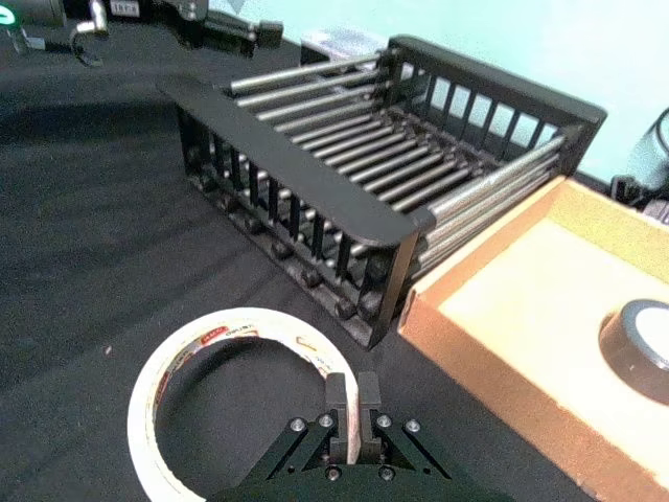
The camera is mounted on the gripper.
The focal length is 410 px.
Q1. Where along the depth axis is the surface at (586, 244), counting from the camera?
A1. It's 0.335 meters away.

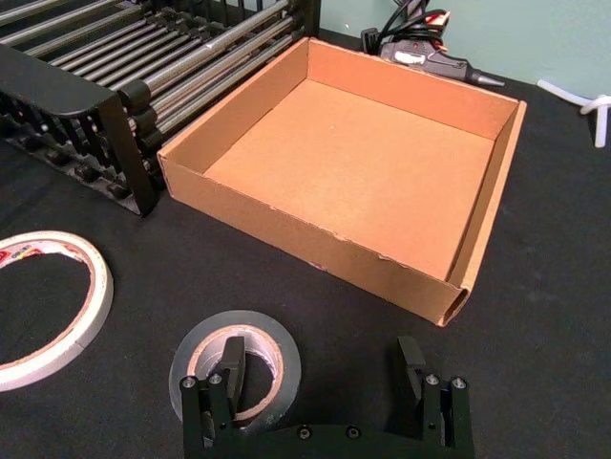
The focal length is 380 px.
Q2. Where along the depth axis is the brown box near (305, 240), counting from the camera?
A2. It's 0.220 meters away.

